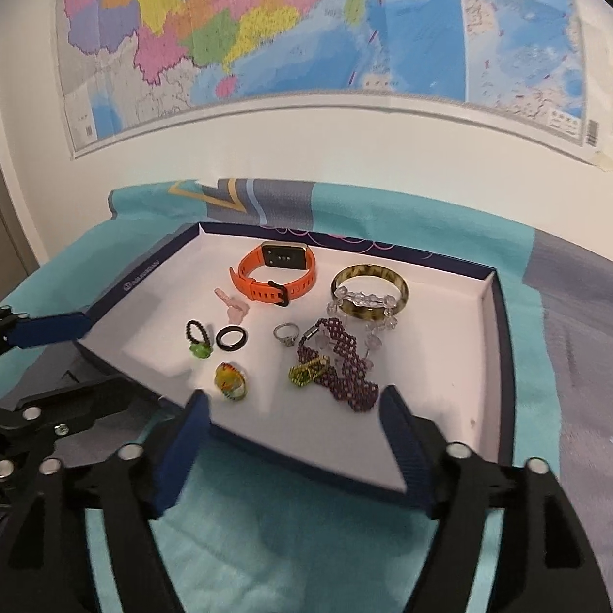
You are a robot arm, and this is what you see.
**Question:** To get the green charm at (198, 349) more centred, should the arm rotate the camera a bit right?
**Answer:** no

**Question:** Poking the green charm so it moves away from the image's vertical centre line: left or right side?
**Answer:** right

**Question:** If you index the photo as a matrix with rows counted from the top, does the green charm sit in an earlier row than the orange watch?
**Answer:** no

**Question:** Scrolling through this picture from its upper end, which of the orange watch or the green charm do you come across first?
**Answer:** the orange watch

